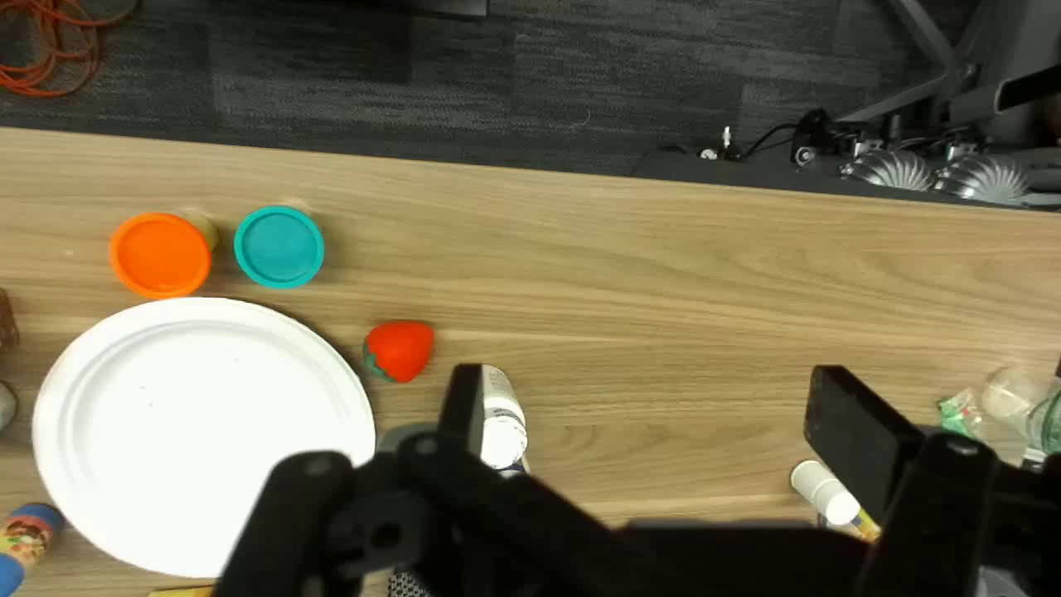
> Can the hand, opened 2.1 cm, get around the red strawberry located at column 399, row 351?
No
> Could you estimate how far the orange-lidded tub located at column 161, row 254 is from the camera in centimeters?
35.7 cm
